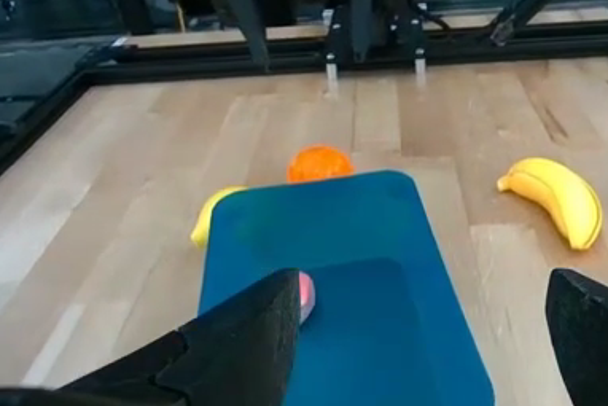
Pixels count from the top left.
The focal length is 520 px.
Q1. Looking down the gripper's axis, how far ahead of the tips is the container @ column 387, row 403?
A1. Roughly 12.6 centimeters.

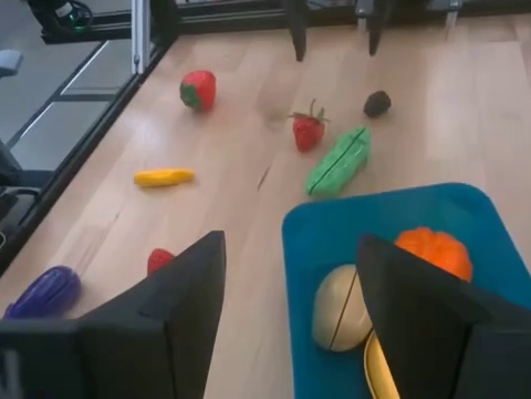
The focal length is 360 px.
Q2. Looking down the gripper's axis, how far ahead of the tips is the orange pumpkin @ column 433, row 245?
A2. Roughly 11.1 centimeters.

